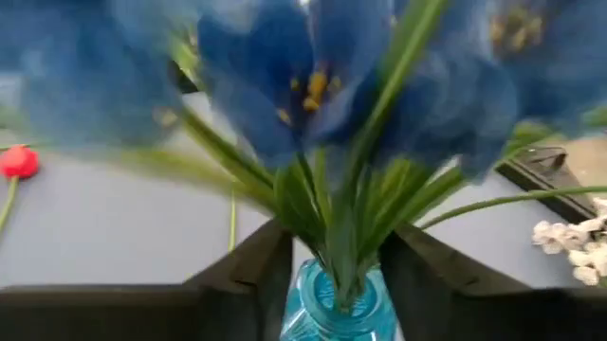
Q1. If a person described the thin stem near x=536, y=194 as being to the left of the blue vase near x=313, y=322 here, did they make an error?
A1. Yes

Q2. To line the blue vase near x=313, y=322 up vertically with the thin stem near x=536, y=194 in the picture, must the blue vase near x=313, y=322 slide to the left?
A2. No

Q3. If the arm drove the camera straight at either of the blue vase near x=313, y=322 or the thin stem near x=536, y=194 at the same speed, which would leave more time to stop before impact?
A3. The thin stem

